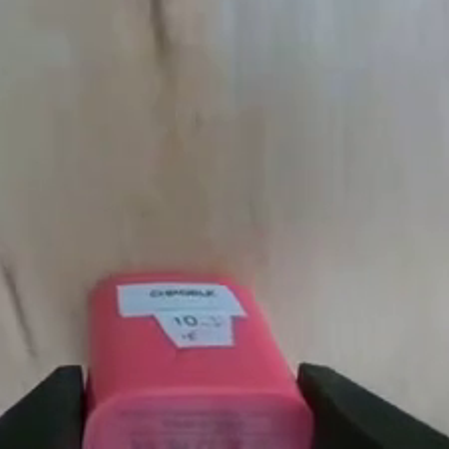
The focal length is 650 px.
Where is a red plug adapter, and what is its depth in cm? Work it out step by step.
Position in the image: (198, 426)
Edge pixels: (86, 425), (311, 437)
Apparent span = √((311 - 86)² + (437 - 425)²) = 225 px
Real span ≈ 3.2 cm
Distance = focal length × real span / apparent span = 650 × 3.2 / 225 = 9.2 cm
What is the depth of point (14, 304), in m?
0.13
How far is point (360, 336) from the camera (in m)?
0.14
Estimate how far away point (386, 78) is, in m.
0.12
